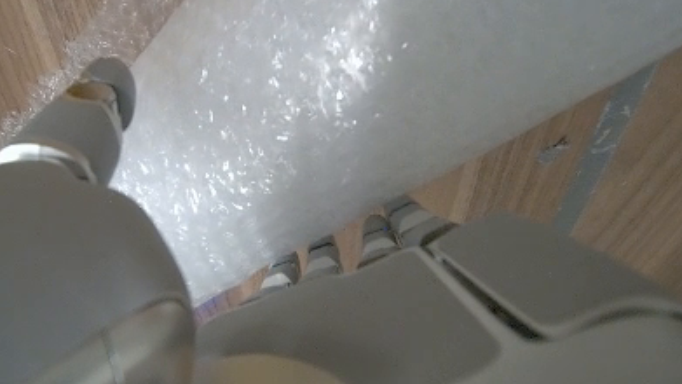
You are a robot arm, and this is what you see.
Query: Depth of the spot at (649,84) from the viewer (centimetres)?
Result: 28.4
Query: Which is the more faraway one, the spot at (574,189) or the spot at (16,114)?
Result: spot at (574,189)
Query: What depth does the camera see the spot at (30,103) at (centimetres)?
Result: 23.3
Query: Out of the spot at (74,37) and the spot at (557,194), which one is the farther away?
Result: spot at (557,194)
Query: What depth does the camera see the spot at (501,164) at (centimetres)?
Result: 30.8
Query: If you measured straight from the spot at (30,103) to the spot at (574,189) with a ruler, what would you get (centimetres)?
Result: 39.9
